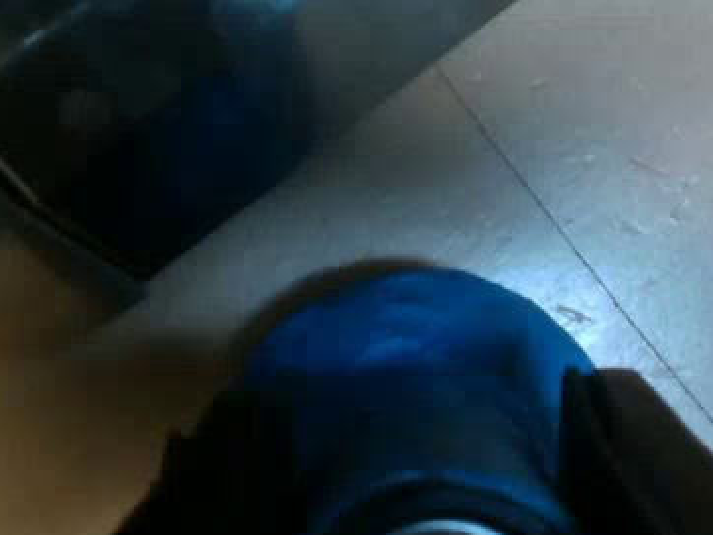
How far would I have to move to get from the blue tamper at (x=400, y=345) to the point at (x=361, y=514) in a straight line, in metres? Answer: 0.046 metres
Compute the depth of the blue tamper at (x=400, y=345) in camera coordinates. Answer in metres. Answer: 0.136 metres
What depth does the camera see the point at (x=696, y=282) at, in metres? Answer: 0.160 metres
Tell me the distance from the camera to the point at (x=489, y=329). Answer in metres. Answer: 0.139 metres
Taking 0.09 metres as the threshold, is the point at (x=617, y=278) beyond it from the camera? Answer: Yes
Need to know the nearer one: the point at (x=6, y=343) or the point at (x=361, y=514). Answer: The point at (x=361, y=514)
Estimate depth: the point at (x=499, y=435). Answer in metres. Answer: 0.106 metres
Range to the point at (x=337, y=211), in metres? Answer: 0.156 metres
